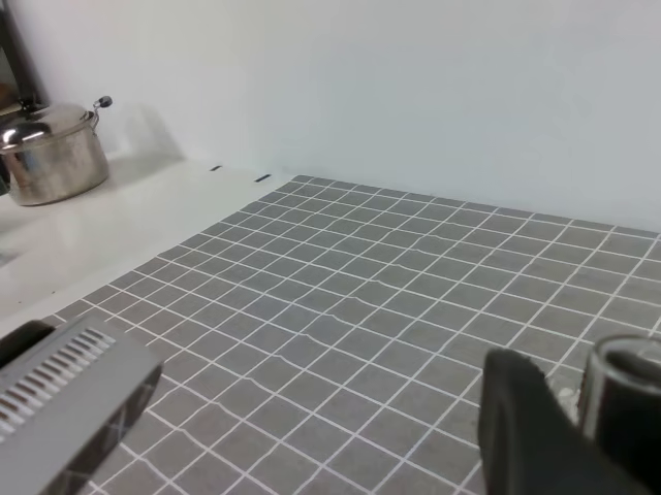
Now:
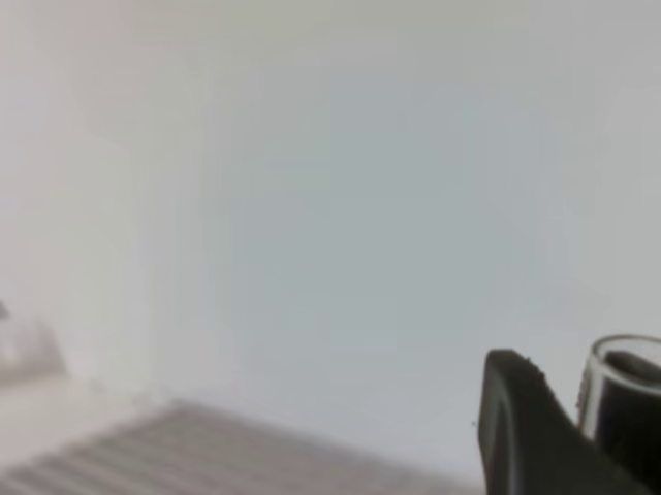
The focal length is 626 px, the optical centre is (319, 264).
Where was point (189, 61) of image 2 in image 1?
out of view
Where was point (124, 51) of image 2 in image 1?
out of view
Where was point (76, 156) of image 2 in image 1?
out of view
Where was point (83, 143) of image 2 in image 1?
out of view
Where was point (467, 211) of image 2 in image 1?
out of view
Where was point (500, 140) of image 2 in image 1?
out of view
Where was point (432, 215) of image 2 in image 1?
out of view
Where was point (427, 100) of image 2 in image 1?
out of view
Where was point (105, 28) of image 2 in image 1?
out of view
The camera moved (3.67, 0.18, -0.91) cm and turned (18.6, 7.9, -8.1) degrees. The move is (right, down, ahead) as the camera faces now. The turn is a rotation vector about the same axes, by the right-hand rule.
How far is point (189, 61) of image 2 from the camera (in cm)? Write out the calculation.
Same point in image 1: out of view, so can't triangulate
Depth by eye: about 61.3 cm
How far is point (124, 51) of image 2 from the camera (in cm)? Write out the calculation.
Same point in image 1: out of view, so can't triangulate
Depth by eye: about 65.5 cm
